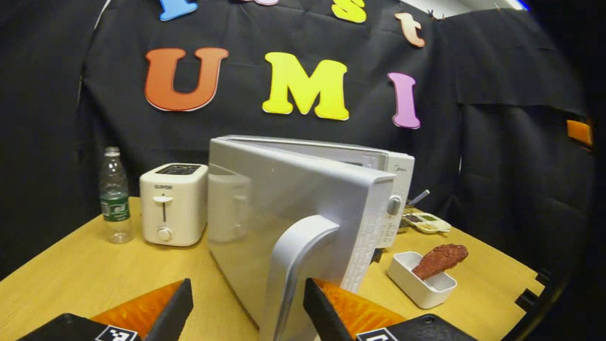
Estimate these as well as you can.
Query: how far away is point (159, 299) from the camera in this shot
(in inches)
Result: ~3.5 in
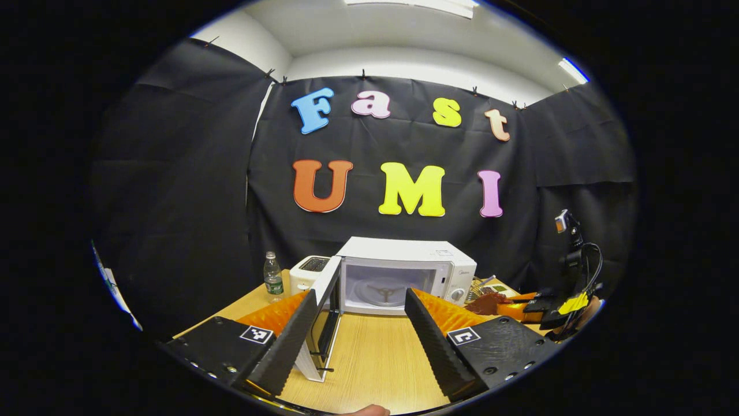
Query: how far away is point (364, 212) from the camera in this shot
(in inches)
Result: ~34.6 in
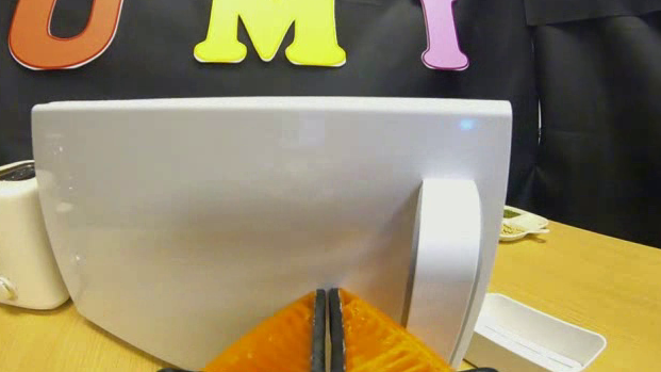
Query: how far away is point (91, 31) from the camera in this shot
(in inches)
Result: ~19.5 in
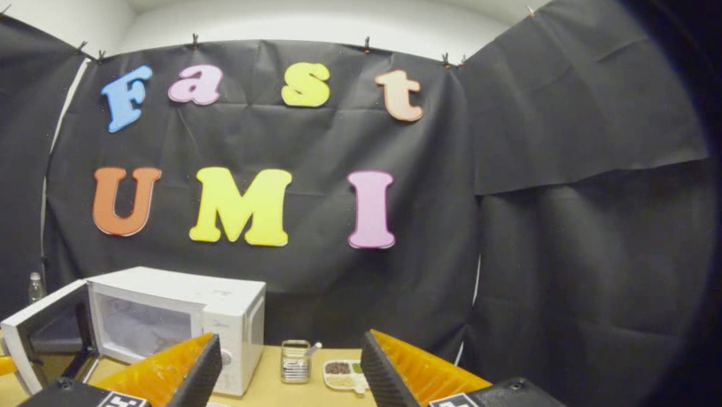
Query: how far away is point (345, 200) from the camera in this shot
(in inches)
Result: ~40.9 in
